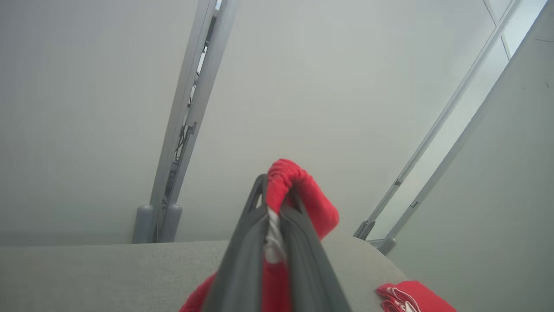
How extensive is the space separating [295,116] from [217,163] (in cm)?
26.8

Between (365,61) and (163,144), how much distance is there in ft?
2.094

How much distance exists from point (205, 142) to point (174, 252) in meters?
0.295

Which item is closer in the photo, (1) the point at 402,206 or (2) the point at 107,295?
(2) the point at 107,295

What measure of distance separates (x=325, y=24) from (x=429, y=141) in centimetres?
80.6

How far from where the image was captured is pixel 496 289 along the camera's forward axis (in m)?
0.682

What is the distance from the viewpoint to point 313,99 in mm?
658

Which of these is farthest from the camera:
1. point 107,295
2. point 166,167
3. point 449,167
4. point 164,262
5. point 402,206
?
point 402,206

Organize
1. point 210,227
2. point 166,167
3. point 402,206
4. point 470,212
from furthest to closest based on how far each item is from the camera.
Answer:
point 402,206
point 470,212
point 210,227
point 166,167

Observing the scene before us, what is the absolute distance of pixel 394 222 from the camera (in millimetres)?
1041

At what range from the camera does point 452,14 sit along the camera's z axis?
0.738 metres

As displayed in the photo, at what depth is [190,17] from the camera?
0.428m

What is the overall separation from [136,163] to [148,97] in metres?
0.165

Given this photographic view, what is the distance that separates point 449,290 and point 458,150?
56.9cm

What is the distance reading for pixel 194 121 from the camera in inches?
21.10

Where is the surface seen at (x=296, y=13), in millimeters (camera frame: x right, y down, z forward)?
(51, -337, 523)

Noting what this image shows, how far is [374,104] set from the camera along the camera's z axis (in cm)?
77.3

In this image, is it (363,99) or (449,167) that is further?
(449,167)

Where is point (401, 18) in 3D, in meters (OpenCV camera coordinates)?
(0.394, -0.415, 0.659)

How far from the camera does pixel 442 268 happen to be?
32.45 inches

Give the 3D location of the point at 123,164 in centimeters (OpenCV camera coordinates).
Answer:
(-35.5, 3.2, 49.5)

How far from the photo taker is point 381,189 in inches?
41.22
